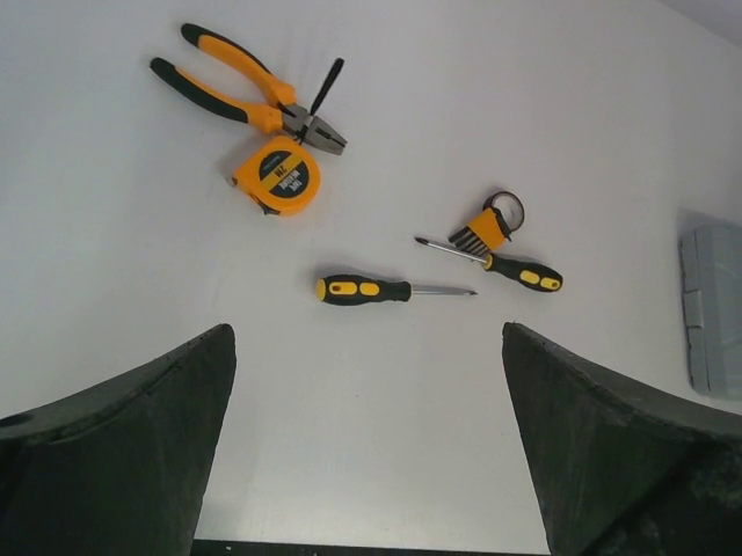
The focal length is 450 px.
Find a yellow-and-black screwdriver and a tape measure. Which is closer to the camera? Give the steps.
Yellow-and-black screwdriver: at (537, 277), depth ~ 43.2 cm
Tape measure: at (279, 176), depth ~ 36.1 cm
Compare the depths: 36.1 < 43.2
Closer: tape measure
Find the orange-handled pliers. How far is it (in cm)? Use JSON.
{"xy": [274, 116], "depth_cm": 36.9}
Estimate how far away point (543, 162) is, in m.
0.489
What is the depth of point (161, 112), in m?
0.355
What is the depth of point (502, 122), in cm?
47.8
